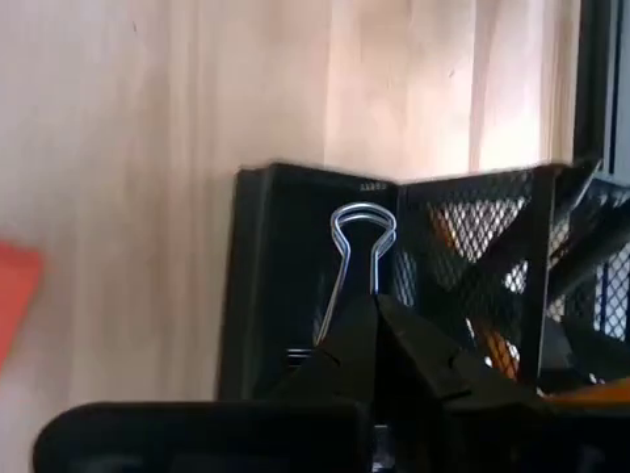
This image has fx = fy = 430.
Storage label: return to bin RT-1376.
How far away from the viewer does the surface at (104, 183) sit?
It's roughly 15.0 centimeters from the lens.
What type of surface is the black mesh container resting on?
A light wooden surface
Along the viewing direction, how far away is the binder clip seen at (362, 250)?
It's 18.9 centimeters away.
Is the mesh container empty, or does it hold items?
It holds items
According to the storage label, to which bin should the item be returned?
The item should be returned to bin RT-1376.
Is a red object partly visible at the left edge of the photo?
Yes, it is
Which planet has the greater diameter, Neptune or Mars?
Neptune
